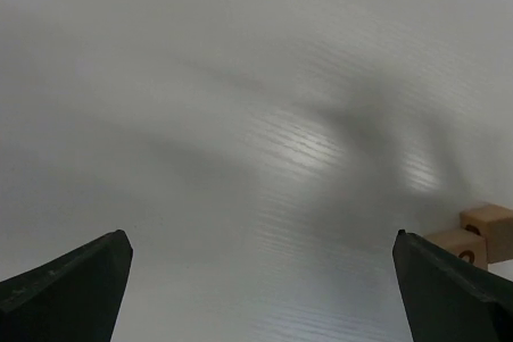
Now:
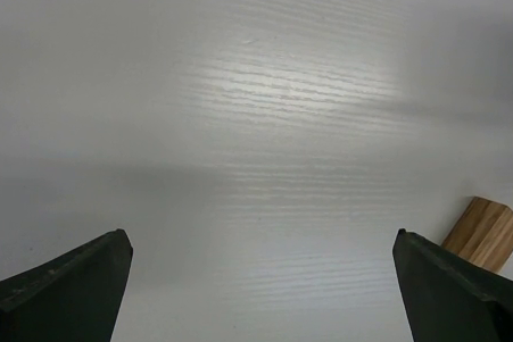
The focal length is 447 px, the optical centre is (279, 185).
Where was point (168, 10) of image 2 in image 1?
[299, 60]
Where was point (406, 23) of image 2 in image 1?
[495, 116]
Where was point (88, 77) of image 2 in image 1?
[221, 98]
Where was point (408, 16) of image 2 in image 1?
[498, 111]
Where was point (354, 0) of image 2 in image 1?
[453, 87]
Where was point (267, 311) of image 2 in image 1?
[310, 341]
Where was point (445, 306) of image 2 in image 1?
on the gripper
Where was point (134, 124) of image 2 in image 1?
[246, 144]
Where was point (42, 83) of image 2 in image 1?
[186, 94]
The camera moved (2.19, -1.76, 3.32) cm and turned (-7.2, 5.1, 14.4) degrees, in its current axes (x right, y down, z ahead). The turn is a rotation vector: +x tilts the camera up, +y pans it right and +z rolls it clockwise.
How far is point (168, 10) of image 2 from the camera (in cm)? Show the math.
In image 1: (299, 60)
Lens distortion: small
Corrected for the turn = (299, 60) rotated by (7.2, -5.1, -14.4) degrees = (219, 1)
Disparity in x = 219 − 168 = 51 px
Pixels from centre = 219 − 279 = -60 px
Depth = (focal length × move right − pixels from centre × move ahead) / disparity = (447 × 2.19 − (-60) × 3.32) / 51 = (978.93 − (-199.2)) / 51 = 1178.13 / 51 = 23.1 cm
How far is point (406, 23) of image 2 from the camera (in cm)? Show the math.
In image 1: (495, 116)
Lens distortion: small
Corrected for the turn = (495, 116) rotated by (7.2, -5.1, -14.4) degrees = (424, 14)
Disparity in x = 424 − 406 = 18 px
Pixels from centre = 424 − 279 = 145 px
Depth = (focal length × move right − pixels from centre × move ahead) / disparity = (447 × 2.19 − 145 × 3.32) / 18 = (978.93 − 481.4) / 18 = 497.53 / 18 = 27.6 cm
